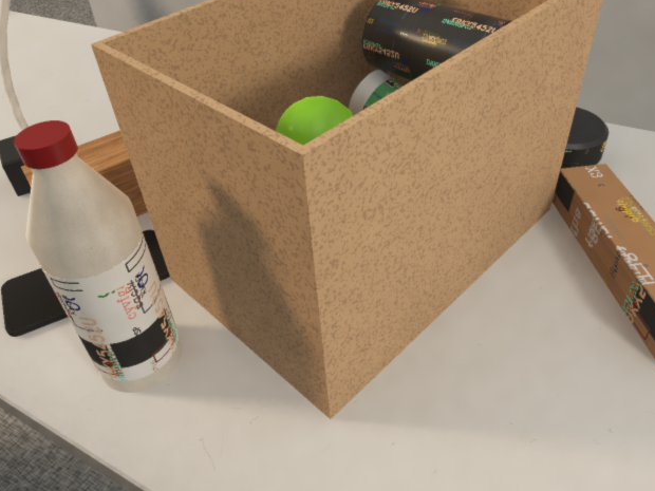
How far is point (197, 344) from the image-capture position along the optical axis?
45.4cm

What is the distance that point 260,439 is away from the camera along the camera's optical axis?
0.39 meters

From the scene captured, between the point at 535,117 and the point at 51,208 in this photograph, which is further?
the point at 535,117

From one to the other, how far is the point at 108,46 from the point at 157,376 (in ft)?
0.77

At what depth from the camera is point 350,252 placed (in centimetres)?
31.8

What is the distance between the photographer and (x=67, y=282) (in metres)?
0.34

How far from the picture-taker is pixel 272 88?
482 millimetres

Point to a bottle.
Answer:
(97, 262)

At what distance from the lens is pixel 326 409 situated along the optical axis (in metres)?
0.40

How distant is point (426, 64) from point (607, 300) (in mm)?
238

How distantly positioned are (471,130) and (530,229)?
0.21m

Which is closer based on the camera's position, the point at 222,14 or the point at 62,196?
the point at 62,196

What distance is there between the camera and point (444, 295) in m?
0.45

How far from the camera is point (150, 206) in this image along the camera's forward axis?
0.44m

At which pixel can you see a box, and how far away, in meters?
(643,269), 0.433 meters

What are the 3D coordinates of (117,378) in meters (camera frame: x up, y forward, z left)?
(-0.096, 0.413, 0.152)

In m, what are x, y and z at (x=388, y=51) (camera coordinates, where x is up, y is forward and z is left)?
(0.163, 0.471, -0.051)

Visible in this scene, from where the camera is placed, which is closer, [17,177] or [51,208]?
[51,208]

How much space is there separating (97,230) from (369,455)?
0.22 metres
